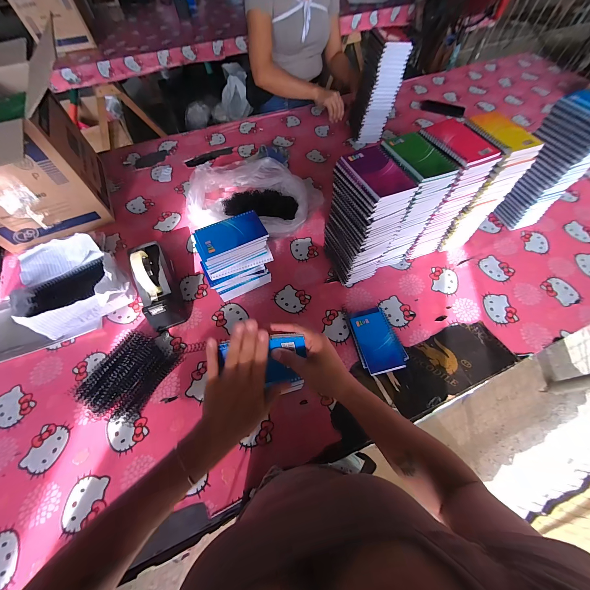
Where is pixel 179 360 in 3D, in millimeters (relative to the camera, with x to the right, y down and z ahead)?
(-262, 147, 580)

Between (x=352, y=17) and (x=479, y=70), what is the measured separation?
1.125 meters

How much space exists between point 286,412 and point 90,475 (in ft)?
1.250

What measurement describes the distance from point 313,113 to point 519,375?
5.865ft

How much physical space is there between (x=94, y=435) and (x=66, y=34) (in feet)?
7.477

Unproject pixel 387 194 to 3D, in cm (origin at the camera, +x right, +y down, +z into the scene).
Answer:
(16.0, -17.4, 44.4)

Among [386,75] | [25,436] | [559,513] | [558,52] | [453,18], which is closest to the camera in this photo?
[25,436]

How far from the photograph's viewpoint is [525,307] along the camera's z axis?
25.10 inches

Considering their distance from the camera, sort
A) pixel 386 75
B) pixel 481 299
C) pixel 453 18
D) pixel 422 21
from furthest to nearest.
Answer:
pixel 422 21 → pixel 453 18 → pixel 386 75 → pixel 481 299

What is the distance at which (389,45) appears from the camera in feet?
2.466

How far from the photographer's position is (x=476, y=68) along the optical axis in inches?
52.11

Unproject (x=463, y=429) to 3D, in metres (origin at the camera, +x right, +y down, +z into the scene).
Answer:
(0.879, 0.703, 1.338)

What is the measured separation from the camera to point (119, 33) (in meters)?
1.705

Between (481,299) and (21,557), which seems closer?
(21,557)

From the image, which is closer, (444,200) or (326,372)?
(326,372)

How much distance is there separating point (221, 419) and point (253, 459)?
0.216 meters

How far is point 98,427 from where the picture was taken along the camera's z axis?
1.682 ft

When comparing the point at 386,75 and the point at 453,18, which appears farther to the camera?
the point at 453,18

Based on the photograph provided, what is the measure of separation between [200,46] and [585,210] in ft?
7.092

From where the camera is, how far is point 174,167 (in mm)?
937

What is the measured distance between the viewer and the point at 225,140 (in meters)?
1.029

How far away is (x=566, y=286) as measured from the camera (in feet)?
2.204

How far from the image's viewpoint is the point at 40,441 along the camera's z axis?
1.668 ft
